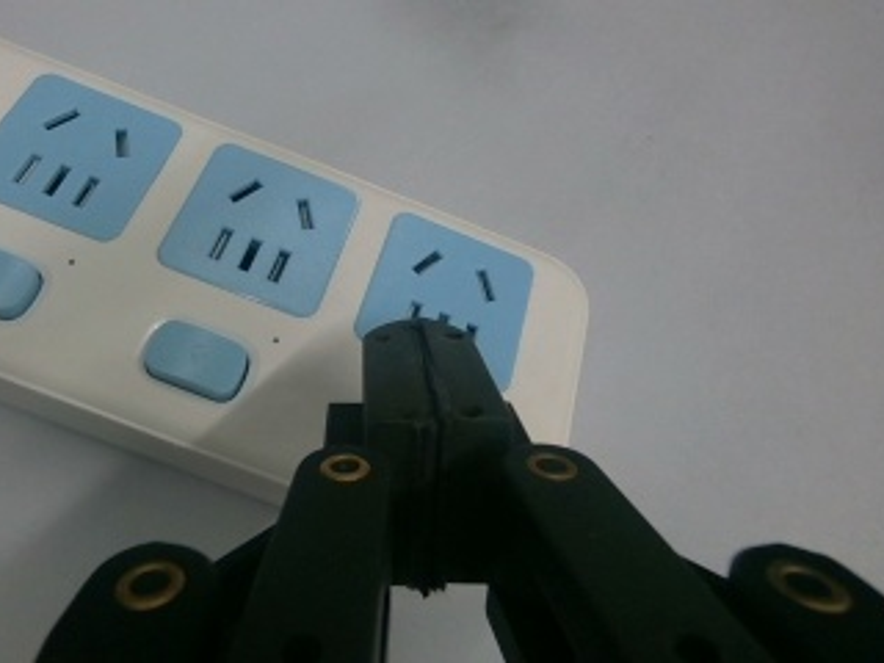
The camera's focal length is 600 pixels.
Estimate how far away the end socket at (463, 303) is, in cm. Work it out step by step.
Actual size ≈ 3.4 cm
Endpoints: (376, 271), (524, 326)
Size in the image = √((524 − 376)² + (326 − 271)²) = 158 px
Depth = focal length × actual size / size in the image = 600 × 3.4 / 158 = 12.9 cm
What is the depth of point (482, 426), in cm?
7.7
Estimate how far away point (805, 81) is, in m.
0.233
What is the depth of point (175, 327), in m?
0.114
